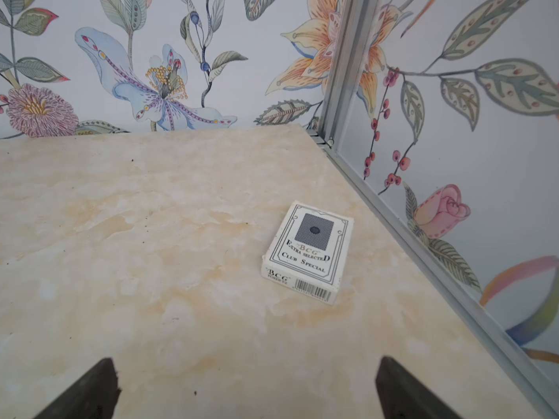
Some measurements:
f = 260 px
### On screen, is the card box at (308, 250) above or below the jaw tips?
Above

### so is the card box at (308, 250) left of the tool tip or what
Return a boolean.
False

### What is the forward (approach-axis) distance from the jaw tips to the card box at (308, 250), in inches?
5.6 inches

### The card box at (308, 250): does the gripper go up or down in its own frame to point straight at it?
Down

